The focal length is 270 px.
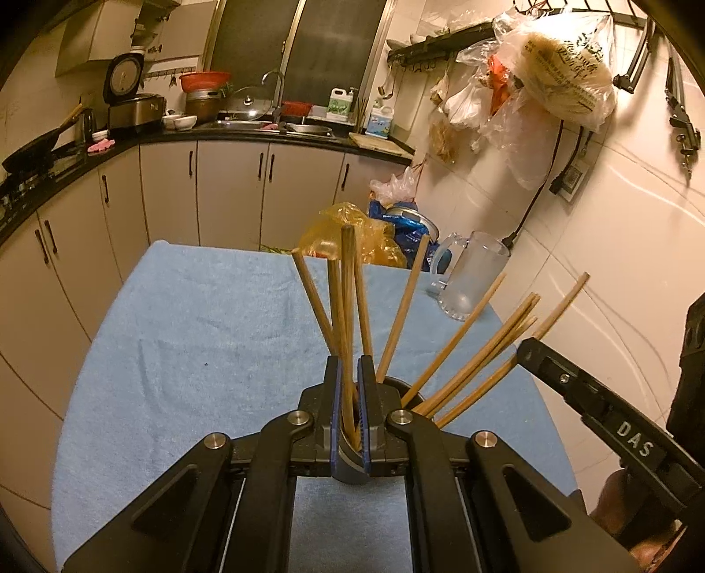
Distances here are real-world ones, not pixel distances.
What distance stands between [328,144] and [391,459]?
132.2 cm

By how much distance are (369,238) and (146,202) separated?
130.5cm

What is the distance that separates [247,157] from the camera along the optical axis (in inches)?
43.86

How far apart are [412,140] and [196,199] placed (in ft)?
3.85

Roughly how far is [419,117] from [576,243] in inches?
41.74

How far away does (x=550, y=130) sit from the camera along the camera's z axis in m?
0.42

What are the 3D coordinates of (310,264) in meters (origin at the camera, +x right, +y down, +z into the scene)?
(-0.071, -0.054, 0.483)

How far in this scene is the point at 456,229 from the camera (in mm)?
888

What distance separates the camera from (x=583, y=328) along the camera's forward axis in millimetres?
404

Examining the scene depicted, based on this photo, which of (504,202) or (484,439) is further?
(504,202)

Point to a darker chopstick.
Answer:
(348,282)

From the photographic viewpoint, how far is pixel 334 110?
1472 millimetres

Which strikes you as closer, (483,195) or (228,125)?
(483,195)

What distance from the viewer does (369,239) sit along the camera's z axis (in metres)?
0.69

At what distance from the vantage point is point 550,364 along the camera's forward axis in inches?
4.67

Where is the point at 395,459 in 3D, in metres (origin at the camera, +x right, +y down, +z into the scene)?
(0.013, 0.046, 0.065)

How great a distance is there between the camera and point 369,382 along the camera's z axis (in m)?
0.10

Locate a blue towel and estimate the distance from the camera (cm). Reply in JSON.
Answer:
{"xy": [198, 331], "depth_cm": 31.7}

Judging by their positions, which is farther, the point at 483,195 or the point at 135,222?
the point at 135,222
